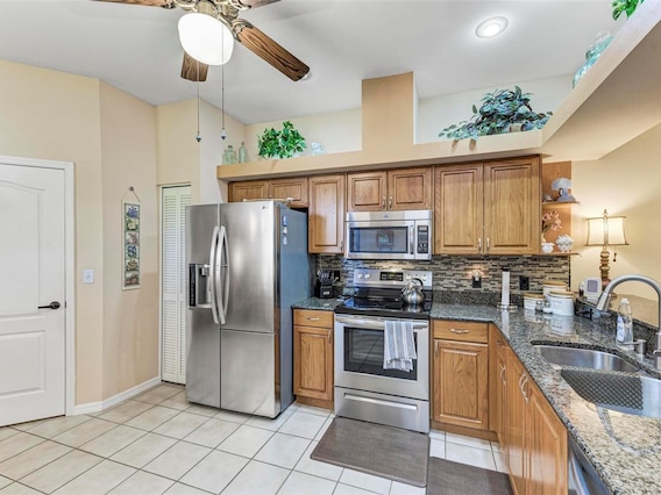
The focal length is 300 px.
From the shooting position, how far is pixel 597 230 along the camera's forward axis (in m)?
2.44

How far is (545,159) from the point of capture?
2.40 metres

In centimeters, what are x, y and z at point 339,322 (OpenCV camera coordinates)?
(8, 64, 253)

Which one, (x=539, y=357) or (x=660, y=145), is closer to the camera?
(x=539, y=357)

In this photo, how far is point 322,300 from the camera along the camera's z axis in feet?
9.80

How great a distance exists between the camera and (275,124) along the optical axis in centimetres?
357

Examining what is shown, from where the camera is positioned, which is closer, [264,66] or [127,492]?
[127,492]

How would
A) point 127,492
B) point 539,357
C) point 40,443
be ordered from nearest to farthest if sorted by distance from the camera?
point 539,357, point 127,492, point 40,443

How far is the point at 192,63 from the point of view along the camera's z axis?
6.14 feet

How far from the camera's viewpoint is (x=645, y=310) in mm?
1864

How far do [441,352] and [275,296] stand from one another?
4.63 feet

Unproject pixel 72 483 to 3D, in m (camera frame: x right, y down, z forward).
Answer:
(-1.58, 1.46, 1.88)

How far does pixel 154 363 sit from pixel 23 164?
7.02 feet

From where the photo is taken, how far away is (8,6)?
1.91m

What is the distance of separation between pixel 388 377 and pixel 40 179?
3350mm

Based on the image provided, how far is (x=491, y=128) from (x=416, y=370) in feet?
6.70

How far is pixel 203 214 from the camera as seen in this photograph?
2.72 m

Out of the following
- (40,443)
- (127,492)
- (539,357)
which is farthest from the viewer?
(40,443)

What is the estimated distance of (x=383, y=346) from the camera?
95.2 inches

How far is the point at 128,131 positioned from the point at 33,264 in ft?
4.72

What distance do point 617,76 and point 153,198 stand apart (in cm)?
371

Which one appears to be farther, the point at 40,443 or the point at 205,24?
the point at 40,443

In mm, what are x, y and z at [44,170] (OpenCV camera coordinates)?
(-2426, -657, 2603)
